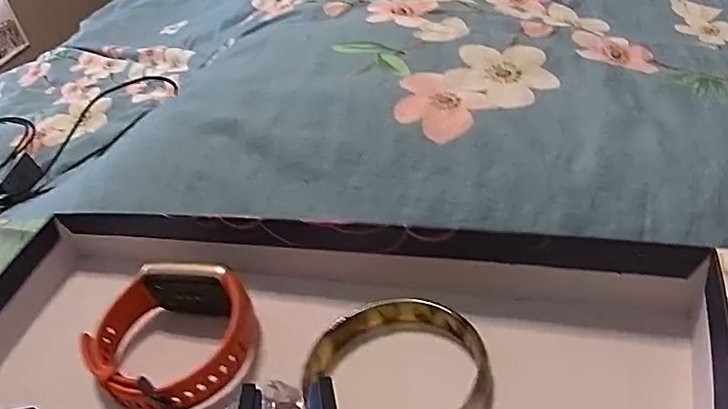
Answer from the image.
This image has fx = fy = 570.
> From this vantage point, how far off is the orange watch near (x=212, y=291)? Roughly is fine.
~22 cm.
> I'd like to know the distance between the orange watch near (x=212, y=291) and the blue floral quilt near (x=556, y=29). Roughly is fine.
~46 cm.
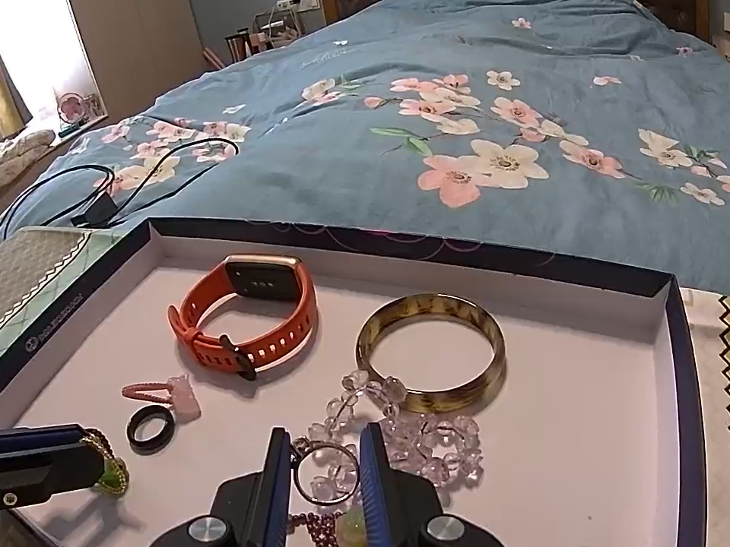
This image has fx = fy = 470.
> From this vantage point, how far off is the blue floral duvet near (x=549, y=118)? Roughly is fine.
~58 cm.
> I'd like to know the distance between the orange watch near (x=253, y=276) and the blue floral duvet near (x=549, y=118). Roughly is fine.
~58 cm.
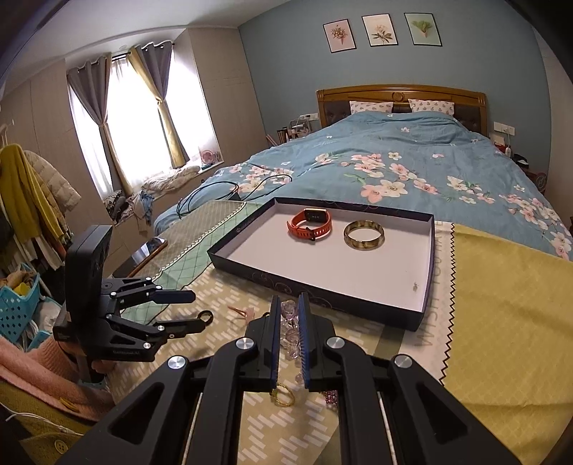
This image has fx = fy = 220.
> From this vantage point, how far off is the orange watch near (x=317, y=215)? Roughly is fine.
~37 cm.
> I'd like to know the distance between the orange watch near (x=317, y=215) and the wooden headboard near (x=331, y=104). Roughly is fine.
~223 cm.
